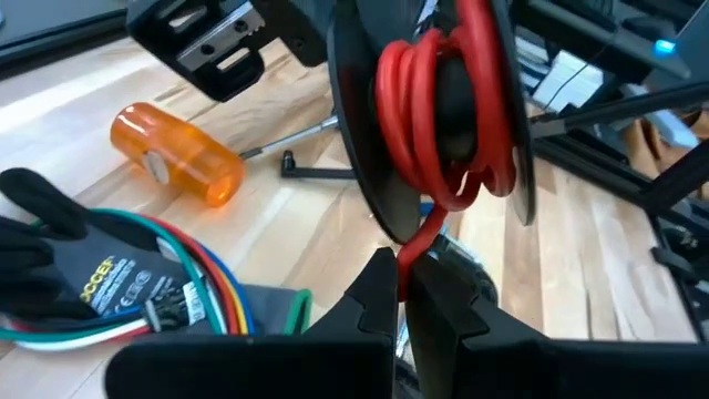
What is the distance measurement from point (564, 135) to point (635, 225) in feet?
0.557

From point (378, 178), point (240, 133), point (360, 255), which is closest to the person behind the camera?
point (378, 178)

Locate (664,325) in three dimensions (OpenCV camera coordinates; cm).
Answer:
(32.8, 13.0, 38.0)

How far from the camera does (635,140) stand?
1.075 m

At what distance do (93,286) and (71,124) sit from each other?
0.605 ft

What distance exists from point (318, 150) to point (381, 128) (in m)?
0.314

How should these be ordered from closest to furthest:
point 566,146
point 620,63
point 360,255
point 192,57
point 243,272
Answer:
1. point 192,57
2. point 243,272
3. point 360,255
4. point 566,146
5. point 620,63

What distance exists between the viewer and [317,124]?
1.279 feet

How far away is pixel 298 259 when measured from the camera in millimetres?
294

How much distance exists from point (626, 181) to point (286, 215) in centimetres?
52.6

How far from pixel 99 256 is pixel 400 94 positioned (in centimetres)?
22.1

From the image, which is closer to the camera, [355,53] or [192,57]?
[355,53]

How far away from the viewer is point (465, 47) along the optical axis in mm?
74

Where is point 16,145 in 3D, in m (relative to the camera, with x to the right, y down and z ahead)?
(-0.270, -0.045, 0.281)

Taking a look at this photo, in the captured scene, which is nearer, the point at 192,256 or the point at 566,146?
the point at 192,256

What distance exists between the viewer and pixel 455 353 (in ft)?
0.189

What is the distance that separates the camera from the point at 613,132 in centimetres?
63.3

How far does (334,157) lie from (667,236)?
1.666 ft

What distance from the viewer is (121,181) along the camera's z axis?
28.9 centimetres

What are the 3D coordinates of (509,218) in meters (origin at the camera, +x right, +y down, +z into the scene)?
(0.176, 0.018, 0.417)

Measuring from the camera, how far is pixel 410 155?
85mm

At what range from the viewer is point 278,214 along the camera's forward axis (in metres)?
0.318

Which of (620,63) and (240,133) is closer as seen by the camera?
(240,133)
